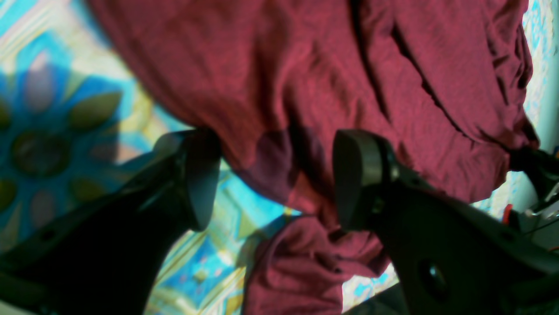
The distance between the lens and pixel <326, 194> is 16 centimeters.
